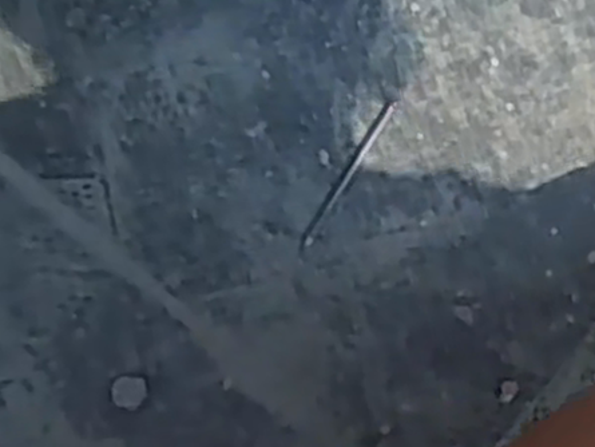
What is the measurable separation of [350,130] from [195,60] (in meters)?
0.077

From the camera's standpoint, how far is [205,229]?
0.454m

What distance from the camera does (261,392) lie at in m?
0.451

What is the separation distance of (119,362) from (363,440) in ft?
0.372

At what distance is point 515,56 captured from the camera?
427mm

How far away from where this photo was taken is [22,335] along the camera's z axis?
0.471m

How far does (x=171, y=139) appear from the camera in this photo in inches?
17.88

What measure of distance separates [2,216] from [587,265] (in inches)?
10.31

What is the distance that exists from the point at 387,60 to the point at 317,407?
0.153 m

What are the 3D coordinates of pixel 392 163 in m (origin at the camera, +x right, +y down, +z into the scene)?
(0.041, -0.026, 0.437)

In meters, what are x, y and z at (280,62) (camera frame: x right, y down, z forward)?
(-0.008, -0.071, 0.446)

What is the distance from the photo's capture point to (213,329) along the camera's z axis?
1.497 ft

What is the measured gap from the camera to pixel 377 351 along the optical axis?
0.442 meters

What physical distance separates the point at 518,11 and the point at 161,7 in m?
0.158

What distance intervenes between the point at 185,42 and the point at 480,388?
0.655 ft

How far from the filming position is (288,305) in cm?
44.7

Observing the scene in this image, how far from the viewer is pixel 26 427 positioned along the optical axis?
1.542ft

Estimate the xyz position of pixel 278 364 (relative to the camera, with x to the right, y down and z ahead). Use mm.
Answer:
(-8, 61, 449)
